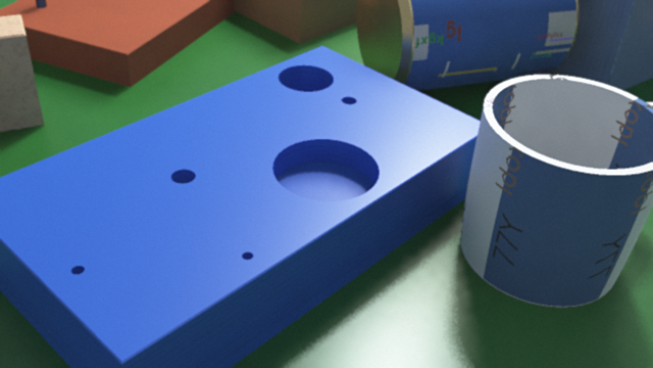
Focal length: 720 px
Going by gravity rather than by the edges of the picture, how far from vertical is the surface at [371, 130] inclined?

90 deg.

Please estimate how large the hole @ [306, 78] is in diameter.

0.028 meters.

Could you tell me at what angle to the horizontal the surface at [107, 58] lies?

90 deg.

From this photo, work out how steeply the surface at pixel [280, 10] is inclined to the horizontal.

90 deg.

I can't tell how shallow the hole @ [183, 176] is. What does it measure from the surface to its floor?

0.005 meters.

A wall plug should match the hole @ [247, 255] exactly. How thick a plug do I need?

0.004 meters.

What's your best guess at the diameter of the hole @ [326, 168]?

0.044 meters.

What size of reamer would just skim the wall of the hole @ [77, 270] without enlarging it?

0.004 meters.

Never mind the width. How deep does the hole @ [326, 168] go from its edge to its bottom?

0.012 meters.

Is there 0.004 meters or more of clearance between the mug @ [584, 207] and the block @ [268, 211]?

Yes.

